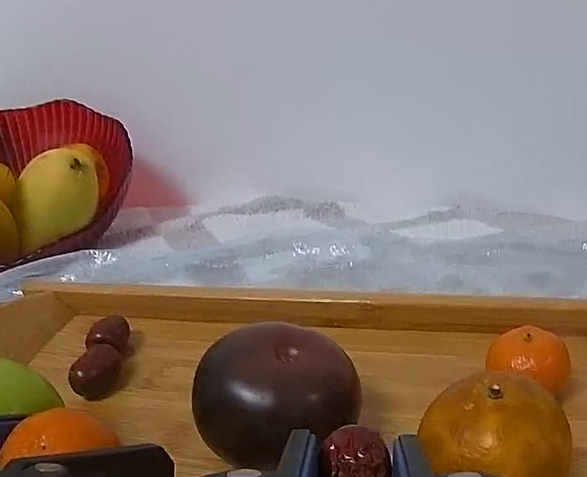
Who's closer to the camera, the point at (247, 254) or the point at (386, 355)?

the point at (386, 355)

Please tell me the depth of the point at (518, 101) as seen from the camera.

558 mm

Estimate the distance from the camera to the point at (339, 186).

638 mm

